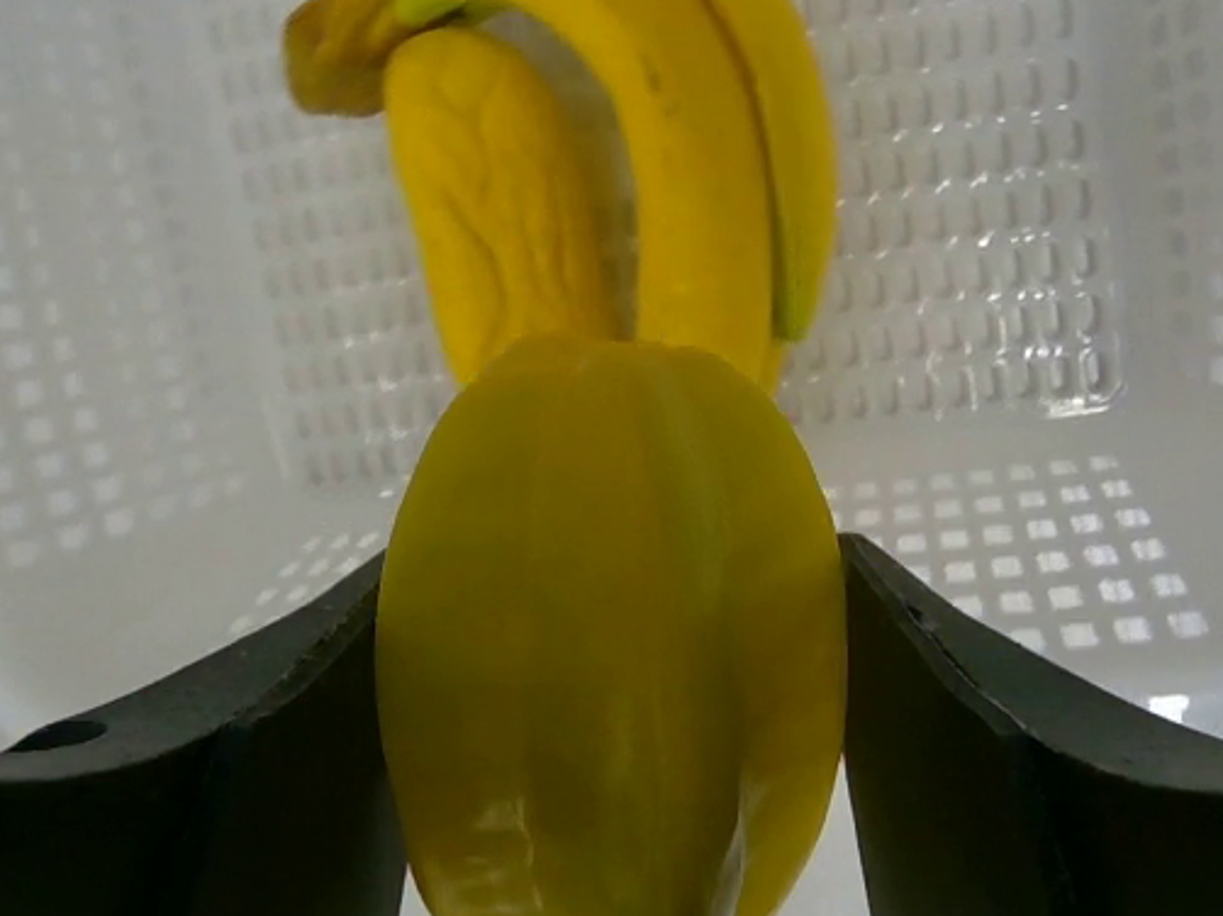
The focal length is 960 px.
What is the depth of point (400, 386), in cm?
30.5
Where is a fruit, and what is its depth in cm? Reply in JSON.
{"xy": [615, 593], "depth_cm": 10.2}
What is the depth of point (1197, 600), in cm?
19.4
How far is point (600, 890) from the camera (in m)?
0.098
